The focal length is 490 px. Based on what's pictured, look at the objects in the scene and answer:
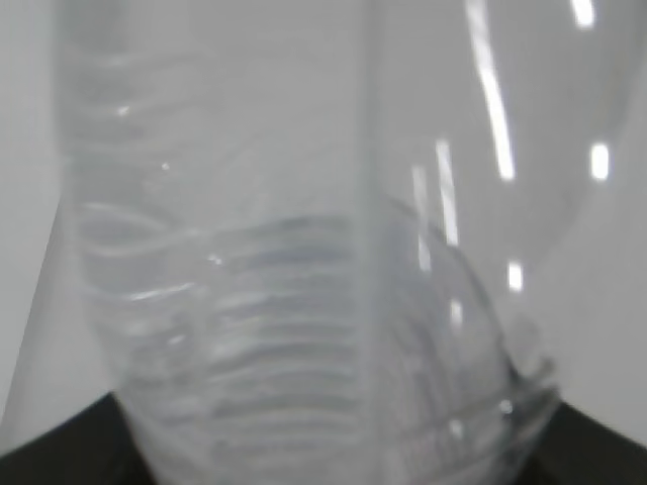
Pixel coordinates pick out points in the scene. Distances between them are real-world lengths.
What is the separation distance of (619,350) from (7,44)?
0.543m

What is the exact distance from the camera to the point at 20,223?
1.474 feet

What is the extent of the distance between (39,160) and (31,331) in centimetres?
15.4

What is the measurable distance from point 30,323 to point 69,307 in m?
0.039

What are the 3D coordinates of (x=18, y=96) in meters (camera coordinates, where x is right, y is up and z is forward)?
(-0.277, 0.115, 0.452)

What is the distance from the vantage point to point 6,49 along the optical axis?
1.487ft

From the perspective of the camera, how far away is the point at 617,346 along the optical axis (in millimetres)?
296

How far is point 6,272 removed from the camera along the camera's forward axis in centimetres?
43.7

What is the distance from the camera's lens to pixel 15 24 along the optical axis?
1.496 ft

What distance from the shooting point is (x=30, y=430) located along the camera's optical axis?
404 millimetres

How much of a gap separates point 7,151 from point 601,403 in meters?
0.501

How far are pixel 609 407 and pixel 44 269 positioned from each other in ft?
1.490

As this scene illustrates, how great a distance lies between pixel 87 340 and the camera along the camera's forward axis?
42.1cm

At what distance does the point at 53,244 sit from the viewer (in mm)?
455

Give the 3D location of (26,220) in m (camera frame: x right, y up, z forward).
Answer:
(-0.271, 0.003, 0.453)

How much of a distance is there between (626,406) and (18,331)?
0.470 metres

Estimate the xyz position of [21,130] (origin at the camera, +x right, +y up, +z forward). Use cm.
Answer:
(-27.5, 8.4, 45.2)

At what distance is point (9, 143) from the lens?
1.465 feet
